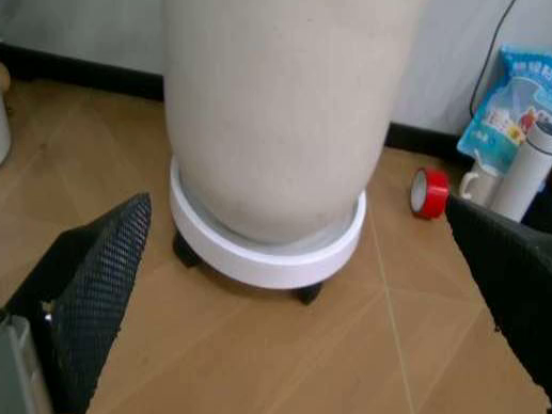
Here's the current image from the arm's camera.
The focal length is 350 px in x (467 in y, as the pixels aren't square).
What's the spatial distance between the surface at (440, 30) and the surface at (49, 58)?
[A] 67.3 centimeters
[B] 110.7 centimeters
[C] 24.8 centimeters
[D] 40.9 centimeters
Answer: [B]
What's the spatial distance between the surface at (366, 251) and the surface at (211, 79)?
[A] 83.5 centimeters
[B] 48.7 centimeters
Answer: [B]
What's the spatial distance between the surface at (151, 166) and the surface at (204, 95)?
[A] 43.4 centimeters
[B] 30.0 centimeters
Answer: [A]
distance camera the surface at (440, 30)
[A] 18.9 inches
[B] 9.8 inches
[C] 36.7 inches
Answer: [C]
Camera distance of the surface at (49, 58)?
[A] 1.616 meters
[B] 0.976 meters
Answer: [B]
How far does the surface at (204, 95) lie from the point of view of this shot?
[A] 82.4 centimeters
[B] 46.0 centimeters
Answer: [B]
